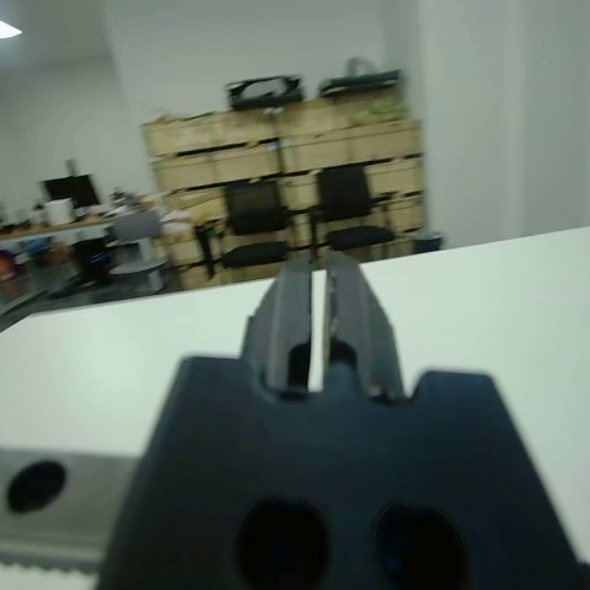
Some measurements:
The physical width of the box at 387,140 comes out to 0.8 ft.
The object referred to as the box at 387,140 is roughly 1.7 ft long.
